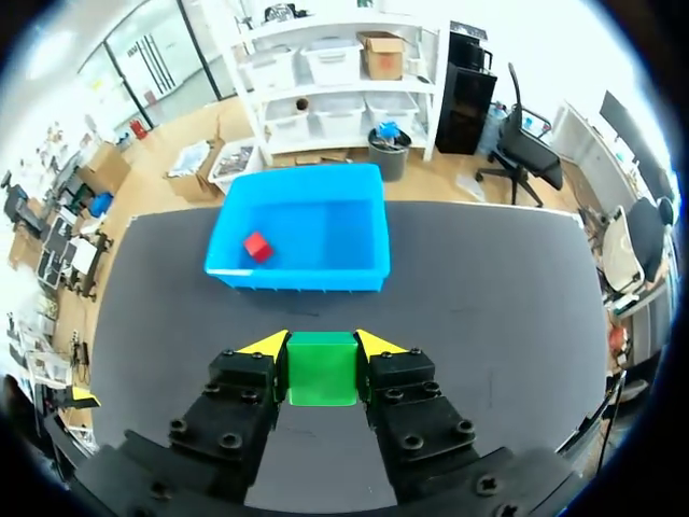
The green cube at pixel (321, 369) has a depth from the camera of 9 cm.
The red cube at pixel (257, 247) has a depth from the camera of 31 cm.
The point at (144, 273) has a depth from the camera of 35 cm.
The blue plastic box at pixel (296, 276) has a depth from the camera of 24 cm.
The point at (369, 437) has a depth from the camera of 20 cm.
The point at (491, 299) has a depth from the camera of 26 cm.
